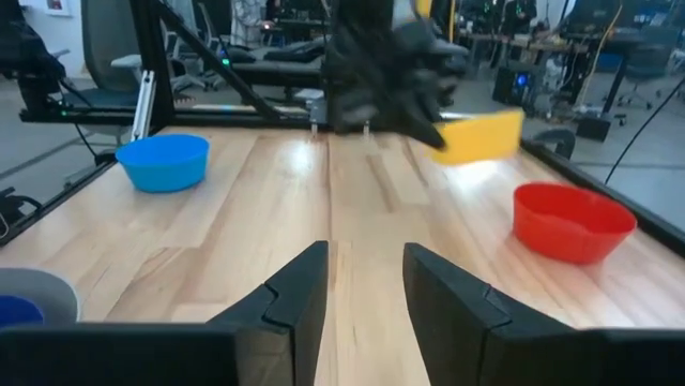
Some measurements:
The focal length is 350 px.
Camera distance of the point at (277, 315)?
The point at (277, 315) has a depth from the camera of 2.4 inches.
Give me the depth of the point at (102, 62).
In camera coordinates, the point at (102, 62) has a depth of 87.2 inches.
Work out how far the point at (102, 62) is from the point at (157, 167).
The segment joining the point at (102, 62) and the point at (157, 167) has a length of 92.3 inches.
